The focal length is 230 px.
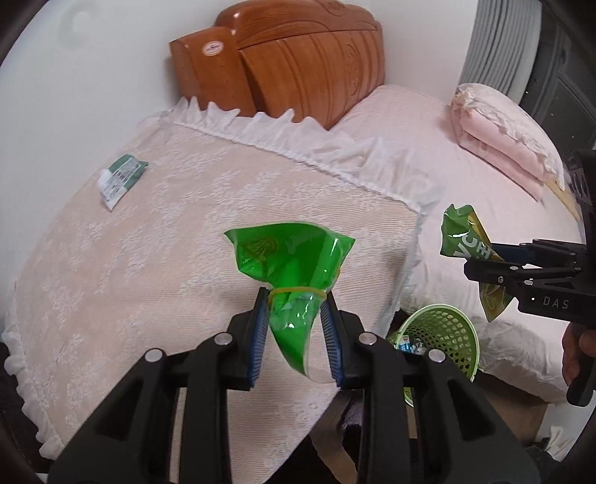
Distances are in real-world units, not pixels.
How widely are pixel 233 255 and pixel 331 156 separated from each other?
18.5cm

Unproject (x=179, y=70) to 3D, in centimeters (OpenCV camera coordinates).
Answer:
(-25.7, -38.8, 36.1)

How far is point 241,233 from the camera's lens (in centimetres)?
13.0

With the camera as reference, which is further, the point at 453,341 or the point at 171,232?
the point at 453,341

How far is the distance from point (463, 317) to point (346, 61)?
1.023m

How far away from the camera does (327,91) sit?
27.78 inches

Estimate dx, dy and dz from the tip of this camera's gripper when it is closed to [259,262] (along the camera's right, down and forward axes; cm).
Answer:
(-1.9, -2.3, -0.1)

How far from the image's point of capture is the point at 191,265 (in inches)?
9.01

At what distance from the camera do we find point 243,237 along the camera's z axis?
131mm

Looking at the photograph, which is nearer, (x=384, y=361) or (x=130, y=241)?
(x=384, y=361)

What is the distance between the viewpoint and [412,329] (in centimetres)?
61.3

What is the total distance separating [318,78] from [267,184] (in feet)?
1.993

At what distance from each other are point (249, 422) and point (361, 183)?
0.287m

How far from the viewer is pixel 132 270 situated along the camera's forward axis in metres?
0.228

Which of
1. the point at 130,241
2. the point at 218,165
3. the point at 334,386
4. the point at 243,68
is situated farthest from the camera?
the point at 243,68

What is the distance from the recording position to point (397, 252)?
0.736 feet

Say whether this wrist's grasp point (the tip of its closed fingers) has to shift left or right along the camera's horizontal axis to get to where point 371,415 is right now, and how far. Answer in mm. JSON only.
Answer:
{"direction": "right", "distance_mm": 21}

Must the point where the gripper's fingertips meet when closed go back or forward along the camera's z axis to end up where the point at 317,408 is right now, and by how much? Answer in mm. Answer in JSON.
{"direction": "forward", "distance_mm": 21}

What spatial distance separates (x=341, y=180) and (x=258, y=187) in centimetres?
10.6

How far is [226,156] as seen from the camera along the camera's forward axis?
12.80 inches

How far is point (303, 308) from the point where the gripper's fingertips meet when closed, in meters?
0.033

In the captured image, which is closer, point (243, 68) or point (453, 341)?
point (243, 68)

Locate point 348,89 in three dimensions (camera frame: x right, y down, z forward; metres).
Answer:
(0.247, -0.685, 0.842)

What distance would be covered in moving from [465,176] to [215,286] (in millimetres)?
1038

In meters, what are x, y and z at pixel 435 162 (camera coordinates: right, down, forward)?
(0.599, -0.335, 0.791)

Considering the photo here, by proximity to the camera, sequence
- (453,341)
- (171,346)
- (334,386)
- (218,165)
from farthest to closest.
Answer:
(453,341)
(218,165)
(171,346)
(334,386)

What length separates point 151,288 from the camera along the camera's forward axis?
0.215 meters
